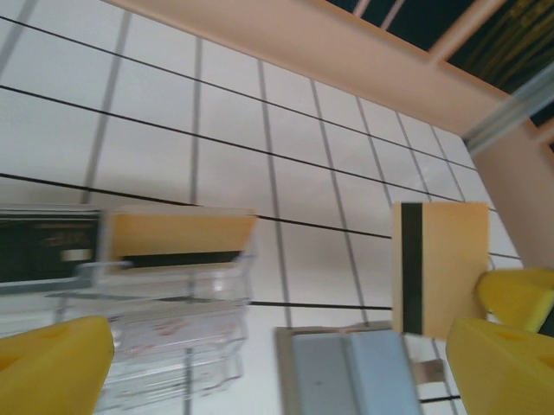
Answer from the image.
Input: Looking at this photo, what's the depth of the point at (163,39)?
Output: 468 mm or so.
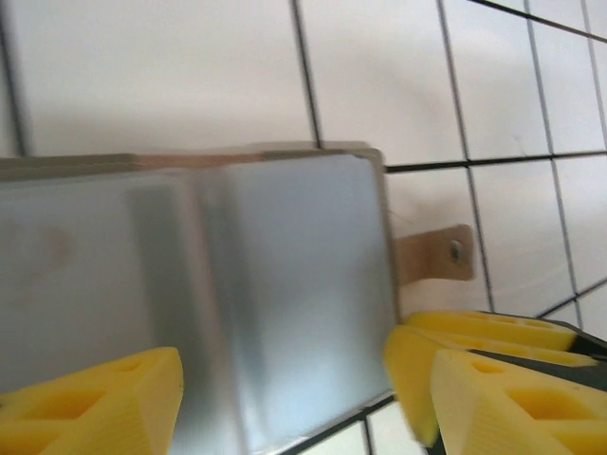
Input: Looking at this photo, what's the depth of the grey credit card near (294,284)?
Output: 130 mm or so.
